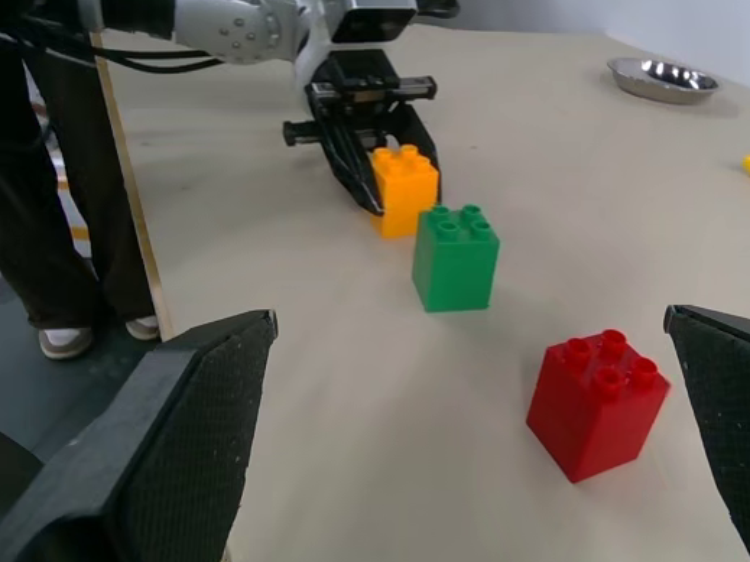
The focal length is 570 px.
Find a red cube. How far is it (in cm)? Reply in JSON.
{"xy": [597, 396], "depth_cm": 18.4}
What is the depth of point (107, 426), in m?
0.06
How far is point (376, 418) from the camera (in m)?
0.21
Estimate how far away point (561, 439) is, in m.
0.20
